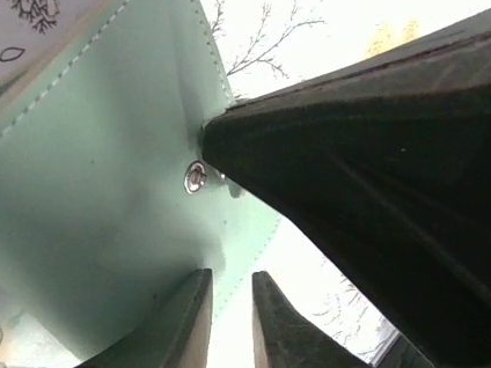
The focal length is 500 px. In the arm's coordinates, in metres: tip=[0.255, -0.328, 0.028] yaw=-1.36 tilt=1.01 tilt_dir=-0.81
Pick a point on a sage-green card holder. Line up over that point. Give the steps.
Sage-green card holder: at (46, 175)
Where the gripper would land: (175, 255)
Offset right in the picture ≈ -0.053 m
Offset up in the picture ≈ 0.046 m
Picture right, in the arm's axes = (cos(yaw), sin(yaw)) = (cos(-1.36), sin(-1.36)) = (0.209, -0.978)
Picture up, in the arm's axes = (-sin(yaw), cos(yaw)) = (0.978, 0.209)
Move = offset right × picture right + offset up × picture up = -0.053 × (0.209, -0.978) + 0.046 × (0.978, 0.209) = (0.034, 0.061) m
New position = tip + move = (0.255, -0.328) + (0.034, 0.061) = (0.289, -0.267) m
Distance to move = √(0.034² + 0.061²) = 0.070 m
Lined up before the move (within 0.02 m)? 0.070 ≥ 0.02, so no
